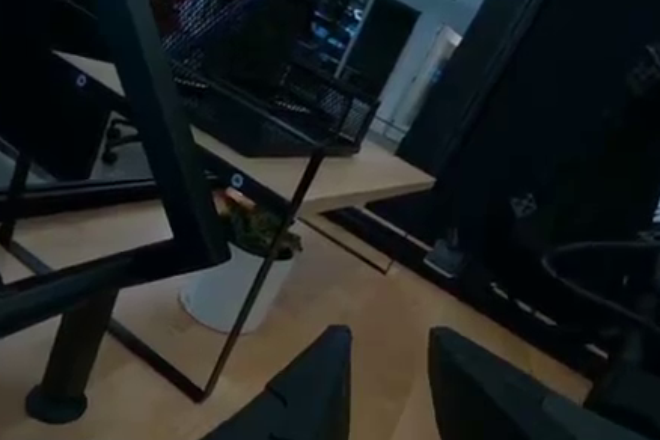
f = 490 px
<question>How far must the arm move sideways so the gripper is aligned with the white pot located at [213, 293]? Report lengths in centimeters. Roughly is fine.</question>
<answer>Around 11 cm left.</answer>
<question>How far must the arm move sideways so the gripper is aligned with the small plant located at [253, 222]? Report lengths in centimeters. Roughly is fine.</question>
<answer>Around 7 cm left.</answer>
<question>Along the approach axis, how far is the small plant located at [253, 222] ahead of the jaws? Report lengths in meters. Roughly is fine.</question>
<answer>Around 0.24 m forward.</answer>
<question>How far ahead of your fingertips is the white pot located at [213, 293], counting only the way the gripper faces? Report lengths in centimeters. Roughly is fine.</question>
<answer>Something like 25 cm.</answer>
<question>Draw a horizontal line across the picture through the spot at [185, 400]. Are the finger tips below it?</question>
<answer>No.</answer>
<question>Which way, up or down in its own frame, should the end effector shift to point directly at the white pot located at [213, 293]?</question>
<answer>It's down in the gripper's frame.</answer>
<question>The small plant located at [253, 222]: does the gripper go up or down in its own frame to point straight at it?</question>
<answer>Go down.</answer>
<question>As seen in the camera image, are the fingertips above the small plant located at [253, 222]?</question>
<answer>No.</answer>
